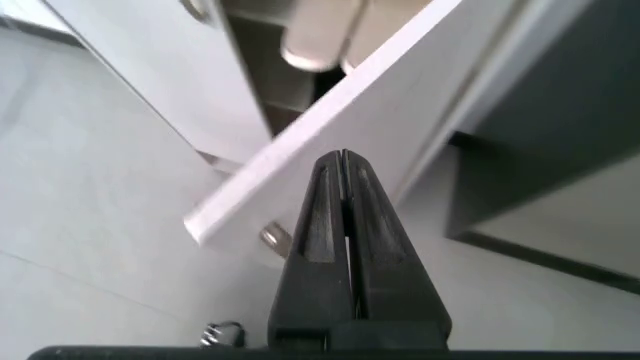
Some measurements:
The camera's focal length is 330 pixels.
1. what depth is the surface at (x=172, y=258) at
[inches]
41.2 inches
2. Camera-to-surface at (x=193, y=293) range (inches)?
39.7 inches
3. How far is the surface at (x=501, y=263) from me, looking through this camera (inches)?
39.2 inches
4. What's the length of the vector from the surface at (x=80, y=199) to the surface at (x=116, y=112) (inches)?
13.3 inches
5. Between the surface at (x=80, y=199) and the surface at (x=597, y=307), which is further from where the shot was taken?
the surface at (x=80, y=199)
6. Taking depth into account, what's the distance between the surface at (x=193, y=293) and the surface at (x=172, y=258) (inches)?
5.3 inches
